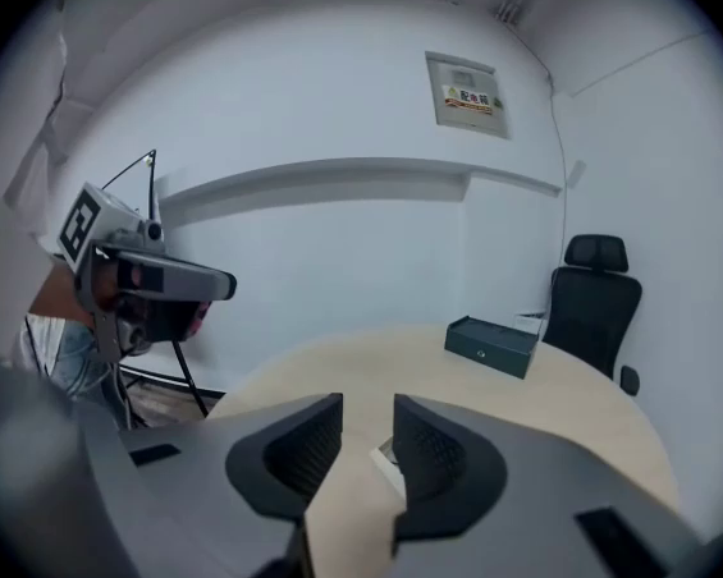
**Please tell me the depth of the spot at pixel 257,352 as seen from the camera.**
44.2 inches

**Find the distance between the spot at pixel 316,298 and the camera.**
41.7 inches

**Which is nearer to the camera, would you say: the spot at pixel 370,353 or the spot at pixel 428,215?**
The spot at pixel 370,353

**what depth is the spot at pixel 311,205 at**
37.8 inches

**Say the depth of the spot at pixel 319,215.**
38.3 inches

**Quick one: depth of the spot at pixel 319,297?**
41.7 inches

